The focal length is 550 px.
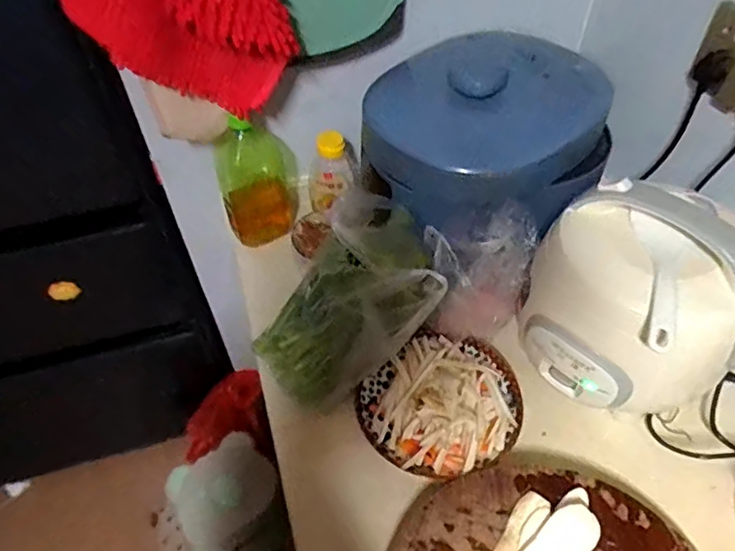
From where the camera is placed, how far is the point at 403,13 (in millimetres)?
745

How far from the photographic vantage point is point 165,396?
4.559ft

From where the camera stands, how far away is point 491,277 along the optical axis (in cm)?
67.7

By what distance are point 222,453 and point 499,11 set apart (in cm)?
105.8

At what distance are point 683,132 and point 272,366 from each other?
1.964 ft

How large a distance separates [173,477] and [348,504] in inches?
33.58

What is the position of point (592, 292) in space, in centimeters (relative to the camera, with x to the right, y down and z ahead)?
(24.1, 1.9, 60.0)

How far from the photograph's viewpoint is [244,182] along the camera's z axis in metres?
0.81

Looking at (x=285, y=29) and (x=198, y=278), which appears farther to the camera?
(x=198, y=278)

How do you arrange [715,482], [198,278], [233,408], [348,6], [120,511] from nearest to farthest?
[715,482]
[348,6]
[198,278]
[233,408]
[120,511]

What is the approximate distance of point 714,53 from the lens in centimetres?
63.3

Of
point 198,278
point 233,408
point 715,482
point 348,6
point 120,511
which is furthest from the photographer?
point 120,511

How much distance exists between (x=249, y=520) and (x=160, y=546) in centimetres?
32.8

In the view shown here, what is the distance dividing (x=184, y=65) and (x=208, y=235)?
1.230 ft

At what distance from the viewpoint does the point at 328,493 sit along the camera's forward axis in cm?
60.7

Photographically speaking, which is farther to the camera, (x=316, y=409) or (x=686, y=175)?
(x=686, y=175)

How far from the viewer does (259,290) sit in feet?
3.21

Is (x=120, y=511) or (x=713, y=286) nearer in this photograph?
(x=713, y=286)

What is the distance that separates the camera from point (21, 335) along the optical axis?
1.11m

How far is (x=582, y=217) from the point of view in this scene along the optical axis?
23.64 inches

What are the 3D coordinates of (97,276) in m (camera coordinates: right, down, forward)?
(-0.522, 0.002, 1.045)

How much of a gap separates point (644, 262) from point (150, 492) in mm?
1349

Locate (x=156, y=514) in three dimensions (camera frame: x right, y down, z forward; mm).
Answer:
(-551, 623, 1400)
